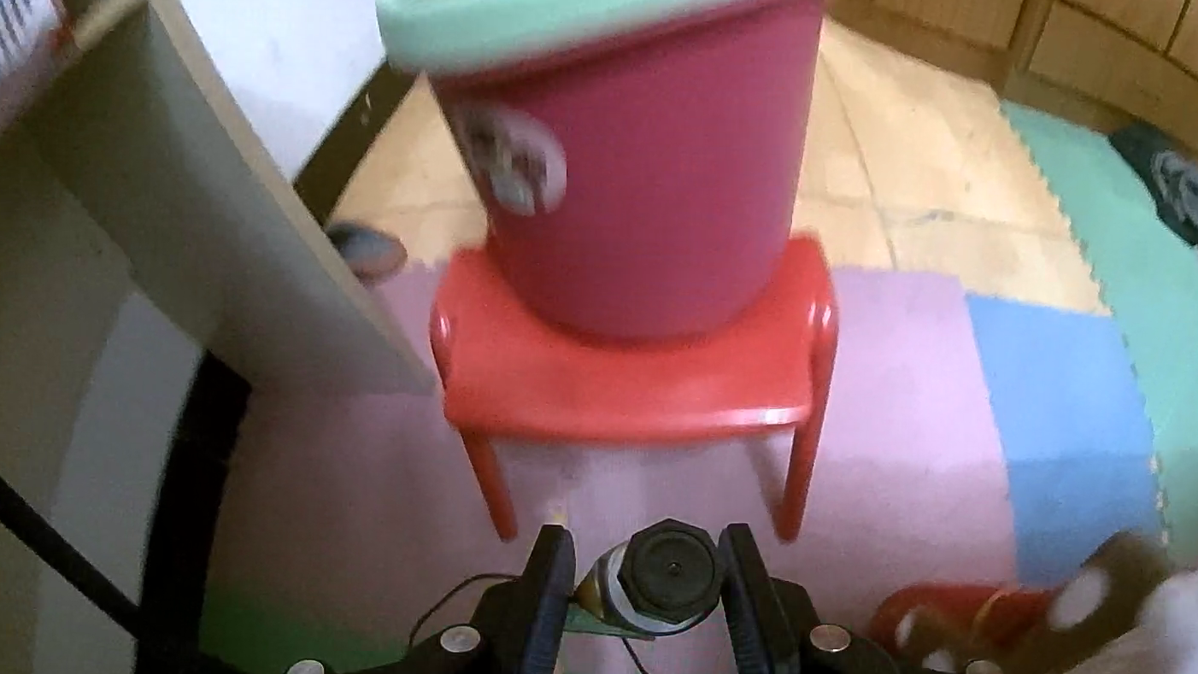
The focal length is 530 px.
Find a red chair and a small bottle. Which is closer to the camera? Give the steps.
Red chair: at (641, 378), depth ≈ 32.6 cm
Small bottle: at (662, 588), depth ≈ 9.4 cm
Compare the depths: 9.4 < 32.6
Closer to the camera: small bottle
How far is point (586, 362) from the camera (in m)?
0.332
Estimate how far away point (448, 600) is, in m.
0.527
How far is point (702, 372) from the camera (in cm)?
32.4
